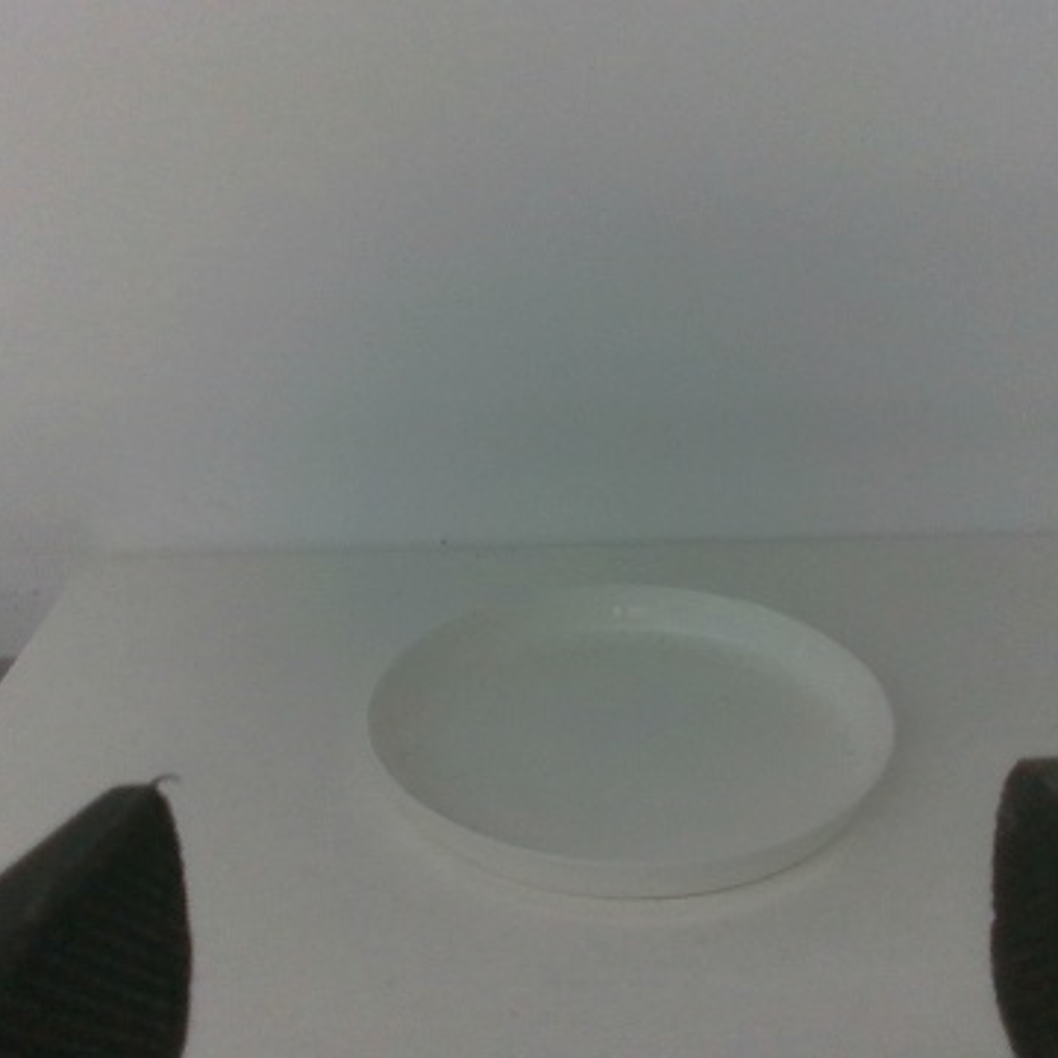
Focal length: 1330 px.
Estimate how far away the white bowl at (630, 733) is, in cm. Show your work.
Physical size ≈ 18.0 cm
Edges: (371, 742), (891, 742)
Size in pixels = 891 − 371 = 520 px
Distance = focal length × physical size ÷ size in pixels = 1330 × 18.0 ÷ 520 = 46.0 cm
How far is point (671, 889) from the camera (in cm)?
39.8
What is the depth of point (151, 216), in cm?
57.8
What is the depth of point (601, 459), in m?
0.630
